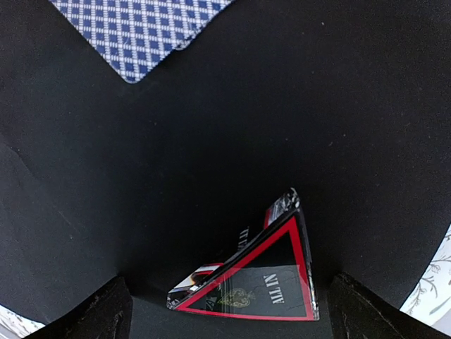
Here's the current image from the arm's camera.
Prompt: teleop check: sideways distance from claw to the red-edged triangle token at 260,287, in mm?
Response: Right 11 millimeters.

